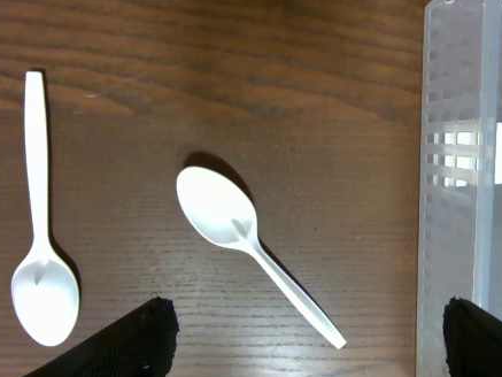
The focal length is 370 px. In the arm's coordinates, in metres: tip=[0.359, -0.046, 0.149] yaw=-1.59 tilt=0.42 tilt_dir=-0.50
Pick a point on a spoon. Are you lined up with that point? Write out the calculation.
Spoon: at (217, 207)
Spot straight below the gripper: (257, 217)
Offset right in the picture ≈ -0.025 m
Offset up in the picture ≈ 0.007 m
Picture right, in the arm's axes = (cos(yaw), sin(yaw)) = (cos(-1.59), sin(-1.59)) = (-0.019, -1.000)
Picture up, in the arm's axes = (-sin(yaw), cos(yaw)) = (1.000, -0.019)
Move = offset right × picture right + offset up × picture up = -0.025 × (-0.019, -1.000) + 0.007 × (1.000, -0.019) = (0.007, 0.025) m
New position = tip + move = (0.359, -0.046) + (0.007, 0.025) = (0.366, -0.021) m
Length of the move = √(0.007² + 0.025²) = 0.026 m
Lined up (within 0.02 m)? 0.026 ≥ 0.02, so no
